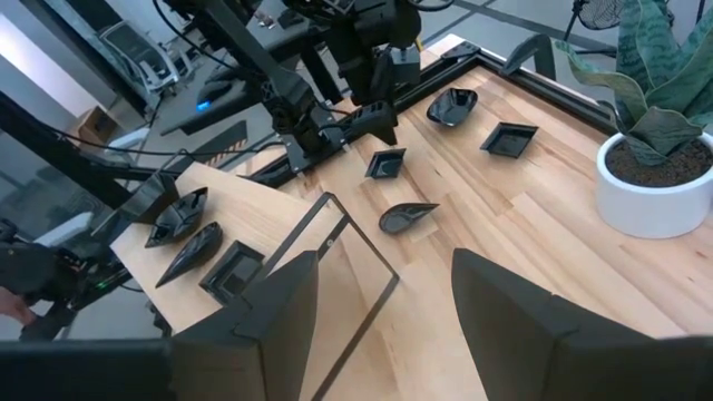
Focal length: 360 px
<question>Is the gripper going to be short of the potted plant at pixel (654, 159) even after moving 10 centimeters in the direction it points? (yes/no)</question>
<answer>yes</answer>
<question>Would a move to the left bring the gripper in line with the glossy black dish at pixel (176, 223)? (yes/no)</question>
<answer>yes</answer>
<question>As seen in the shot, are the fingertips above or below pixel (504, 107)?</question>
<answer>In the shot, the fingertips are below pixel (504, 107).</answer>
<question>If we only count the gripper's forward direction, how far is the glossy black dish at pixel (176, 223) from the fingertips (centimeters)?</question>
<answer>The glossy black dish at pixel (176, 223): 34.6 centimeters.</answer>
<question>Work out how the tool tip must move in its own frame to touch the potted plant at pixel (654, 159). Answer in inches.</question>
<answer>Move the gripper 10.6 inches right, 0.9 inches down and 9.0 inches forward.</answer>
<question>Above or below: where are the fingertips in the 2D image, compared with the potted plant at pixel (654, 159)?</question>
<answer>The fingertips appear below the potted plant at pixel (654, 159) in the 2D image.</answer>
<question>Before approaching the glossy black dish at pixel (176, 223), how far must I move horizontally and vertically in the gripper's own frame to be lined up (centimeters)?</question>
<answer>Move 24.9 centimeters left and 13.9 centimeters down.</answer>
